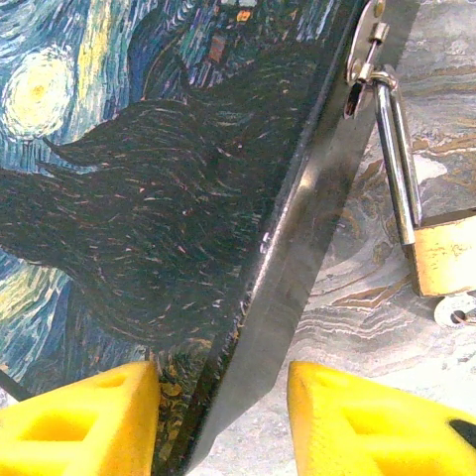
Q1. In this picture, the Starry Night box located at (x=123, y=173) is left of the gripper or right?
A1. left

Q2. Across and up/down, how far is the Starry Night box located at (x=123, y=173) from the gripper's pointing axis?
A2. 3 centimetres to the left, then 4 centimetres up

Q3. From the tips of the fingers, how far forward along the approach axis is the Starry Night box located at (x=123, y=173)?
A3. roughly 3 centimetres

